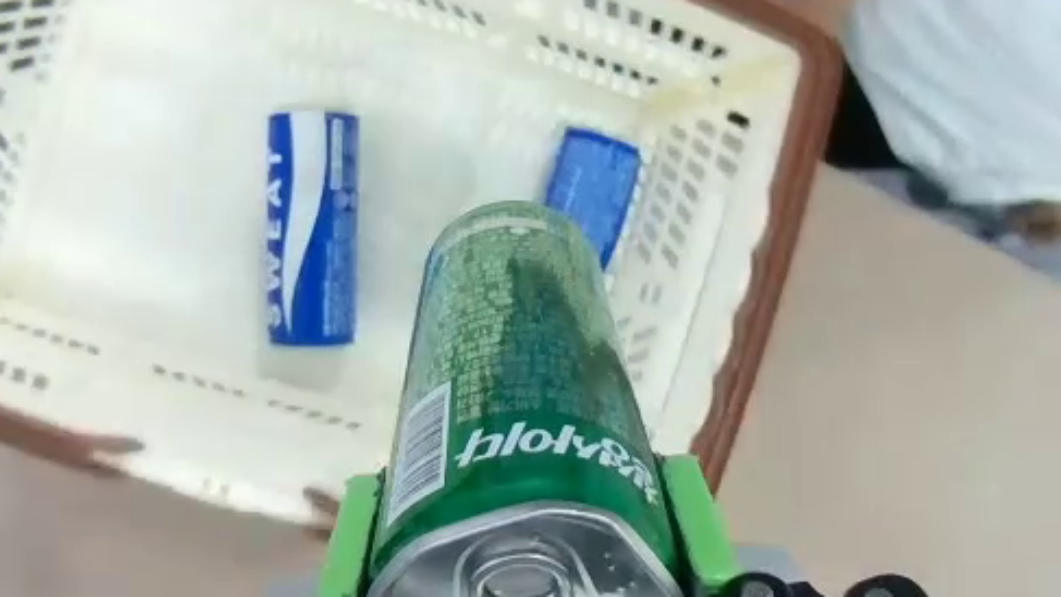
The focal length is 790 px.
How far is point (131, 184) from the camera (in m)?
0.452
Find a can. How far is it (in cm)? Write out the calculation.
Position in the image: (314, 144)
Opposite edges: (309, 345), (313, 110)
Span in the image = sqrt((313 - 309)^2 + (345 - 110)^2) = 235 px
True span: about 12.9 cm
Depth = focal length * true span / span in the image = 790 * 12.9 / 235 = 43.4 cm
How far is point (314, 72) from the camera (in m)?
0.464
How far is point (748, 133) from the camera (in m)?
0.342
